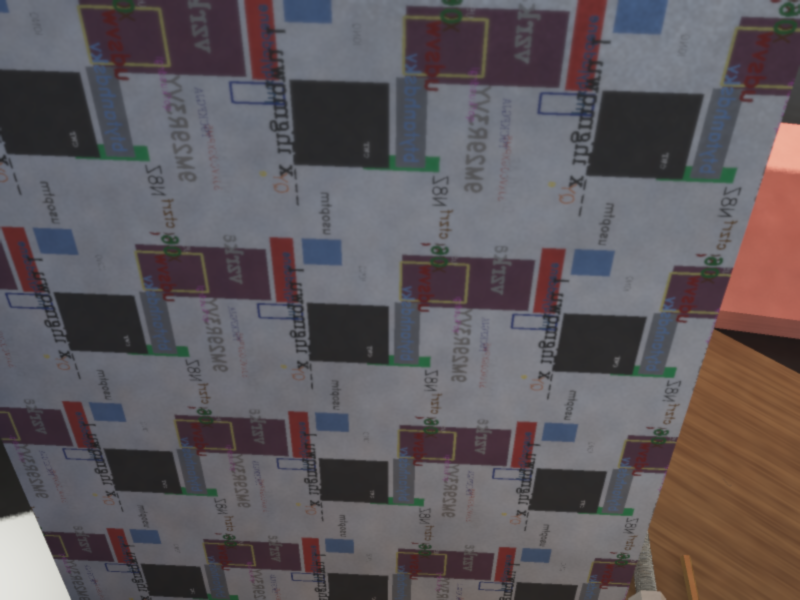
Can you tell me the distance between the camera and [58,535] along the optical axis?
1.081ft

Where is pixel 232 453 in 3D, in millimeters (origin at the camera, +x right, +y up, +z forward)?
(-49, -45, 294)

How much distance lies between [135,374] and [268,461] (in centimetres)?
4.9

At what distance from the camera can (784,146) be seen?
57.2 centimetres

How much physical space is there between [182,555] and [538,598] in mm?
122

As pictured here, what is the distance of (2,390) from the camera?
0.914ft

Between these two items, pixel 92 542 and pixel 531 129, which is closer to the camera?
pixel 531 129

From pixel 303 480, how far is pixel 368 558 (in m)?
0.046

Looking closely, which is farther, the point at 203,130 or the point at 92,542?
the point at 92,542

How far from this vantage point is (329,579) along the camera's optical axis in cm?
34.1

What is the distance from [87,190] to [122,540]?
14.8 centimetres

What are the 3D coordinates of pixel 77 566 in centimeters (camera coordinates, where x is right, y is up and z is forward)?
(-11.0, -9.1, 34.3)

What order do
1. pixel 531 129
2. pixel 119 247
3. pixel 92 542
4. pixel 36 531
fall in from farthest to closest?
pixel 36 531, pixel 92 542, pixel 119 247, pixel 531 129

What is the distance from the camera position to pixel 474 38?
0.643 feet

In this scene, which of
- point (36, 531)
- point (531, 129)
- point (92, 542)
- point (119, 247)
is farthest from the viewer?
point (36, 531)

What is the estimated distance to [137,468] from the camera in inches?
11.86

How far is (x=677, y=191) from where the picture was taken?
0.719ft

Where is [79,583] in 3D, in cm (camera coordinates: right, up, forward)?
(-11.2, -9.9, 35.1)

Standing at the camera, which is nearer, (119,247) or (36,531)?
(119,247)

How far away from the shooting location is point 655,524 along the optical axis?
0.404 m

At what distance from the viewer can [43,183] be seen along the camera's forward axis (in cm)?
22.6

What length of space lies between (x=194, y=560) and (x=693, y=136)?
8.62 inches

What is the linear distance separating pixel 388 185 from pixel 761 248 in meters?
0.341
